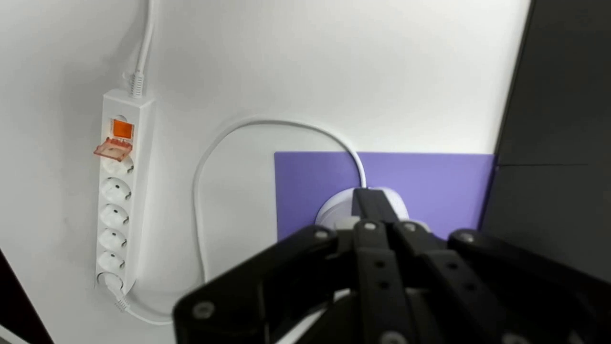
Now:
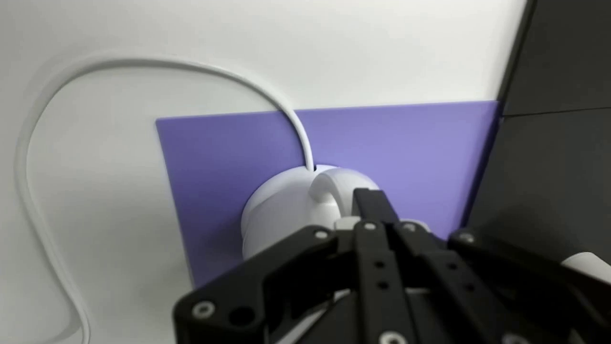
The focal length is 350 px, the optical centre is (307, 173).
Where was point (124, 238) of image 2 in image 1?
[241, 226]
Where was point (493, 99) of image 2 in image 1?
[491, 153]
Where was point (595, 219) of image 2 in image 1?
[591, 250]
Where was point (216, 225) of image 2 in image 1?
[299, 223]
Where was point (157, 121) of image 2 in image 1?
[275, 153]
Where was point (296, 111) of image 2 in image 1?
[357, 152]
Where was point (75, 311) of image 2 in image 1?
[201, 275]
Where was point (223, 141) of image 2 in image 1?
[310, 168]
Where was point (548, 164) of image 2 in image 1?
[540, 201]
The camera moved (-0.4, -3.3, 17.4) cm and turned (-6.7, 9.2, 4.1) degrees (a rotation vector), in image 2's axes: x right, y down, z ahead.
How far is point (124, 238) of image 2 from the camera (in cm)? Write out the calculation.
In image 1: (241, 226)
Lens distortion: small
Corrected for the turn = (241, 226) rotated by (6.7, -9.2, -4.1) degrees = (184, 193)
Disparity in x = 184 − 124 = 60 px
Pixels from centre = 184 − 307 = -123 px
Depth = (focal length × move right − pixels from centre × move ahead) ÷ disparity = (350 × (-0.4) − (-123) × 17.4) ÷ 60 = (-140 − (-2140.2)) ÷ 60 = 2000.2 ÷ 60 = 33.3 cm
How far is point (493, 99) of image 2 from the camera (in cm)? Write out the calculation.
In image 1: (491, 153)
Lens distortion: small
Corrected for the turn = (491, 153) rotated by (6.7, -9.2, -4.1) degrees = (423, 104)
Disparity in x = 423 − 493 = -70 px
Pixels from centre = 423 − 307 = 116 px
Depth = (focal length × move right − pixels from centre × move ahead) ÷ disparity = (350 × (-0.4) − 116 × 17.4) ÷ (-70) = (-140 − 2018.4) ÷ (-70) = -2158.4 ÷ (-70) = 30.8 cm
